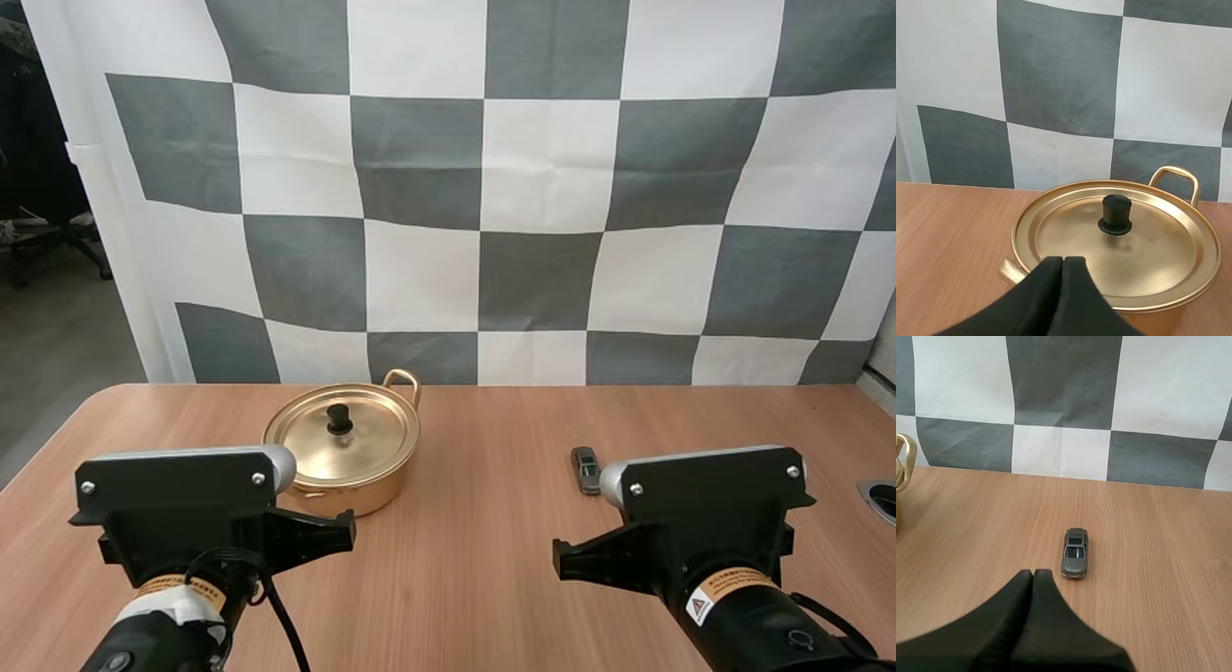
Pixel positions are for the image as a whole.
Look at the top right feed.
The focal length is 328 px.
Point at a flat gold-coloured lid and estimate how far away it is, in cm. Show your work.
Location: (1162, 251)
Edges: (1002, 267), (1214, 230)
Size in pixels = sqrt((1214 - 1002)^2 + (267 - 230)^2) = 215 px
Real size: about 17.8 cm
Distance = focal length * real size / size in pixels = 328 * 17.8 / 215 = 27.2 cm
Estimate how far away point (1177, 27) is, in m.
0.399
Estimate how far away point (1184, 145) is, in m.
0.461
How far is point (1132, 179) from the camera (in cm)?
46.3
